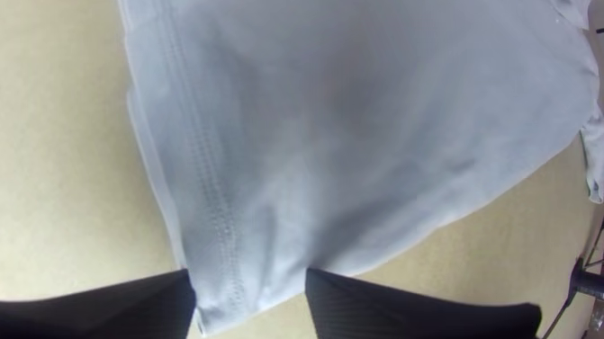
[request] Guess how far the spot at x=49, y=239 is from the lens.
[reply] approx. 8.8cm
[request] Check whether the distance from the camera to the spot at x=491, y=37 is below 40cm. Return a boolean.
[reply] true
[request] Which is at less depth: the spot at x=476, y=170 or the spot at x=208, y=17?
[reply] the spot at x=208, y=17
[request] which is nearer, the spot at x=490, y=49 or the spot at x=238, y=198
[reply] the spot at x=238, y=198
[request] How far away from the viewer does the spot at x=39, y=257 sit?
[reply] approx. 8.6cm
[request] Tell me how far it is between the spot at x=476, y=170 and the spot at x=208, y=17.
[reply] approx. 16.2cm
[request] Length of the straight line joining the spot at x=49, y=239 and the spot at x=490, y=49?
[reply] approx. 27.6cm
